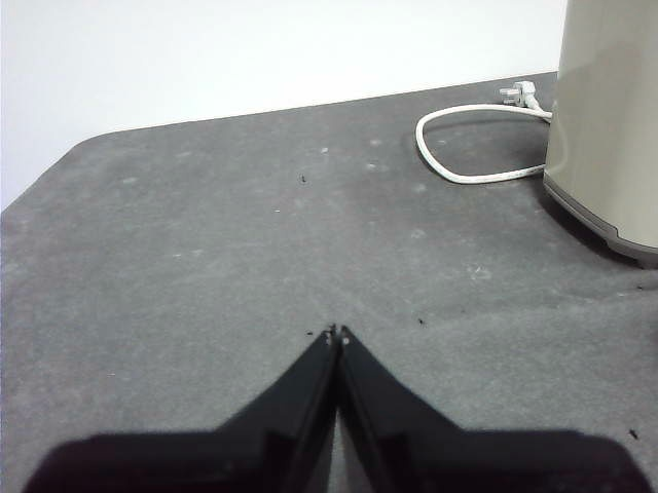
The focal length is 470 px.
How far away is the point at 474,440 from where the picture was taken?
0.056 meters

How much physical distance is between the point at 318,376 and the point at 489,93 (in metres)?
0.689

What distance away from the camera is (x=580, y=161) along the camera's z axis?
33.9 cm

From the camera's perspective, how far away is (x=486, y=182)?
0.458m

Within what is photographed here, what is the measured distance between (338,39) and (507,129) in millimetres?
301

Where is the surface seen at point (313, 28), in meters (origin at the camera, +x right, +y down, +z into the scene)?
(-0.035, -0.325, 0.696)

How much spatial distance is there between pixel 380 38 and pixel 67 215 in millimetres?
502

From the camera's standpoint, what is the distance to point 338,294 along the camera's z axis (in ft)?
1.118

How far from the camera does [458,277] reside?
1.118ft

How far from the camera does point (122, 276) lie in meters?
0.393

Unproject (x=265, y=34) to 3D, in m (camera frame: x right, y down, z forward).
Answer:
(-0.105, -0.315, 0.693)

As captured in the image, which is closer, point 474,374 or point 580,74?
point 474,374

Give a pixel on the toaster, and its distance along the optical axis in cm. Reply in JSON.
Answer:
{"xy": [606, 122], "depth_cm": 30.5}

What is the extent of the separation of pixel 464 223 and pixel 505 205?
4.8 centimetres

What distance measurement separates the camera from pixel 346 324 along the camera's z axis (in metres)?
0.313

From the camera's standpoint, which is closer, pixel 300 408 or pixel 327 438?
pixel 300 408

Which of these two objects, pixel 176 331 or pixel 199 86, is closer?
pixel 176 331

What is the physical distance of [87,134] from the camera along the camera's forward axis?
2.436 ft
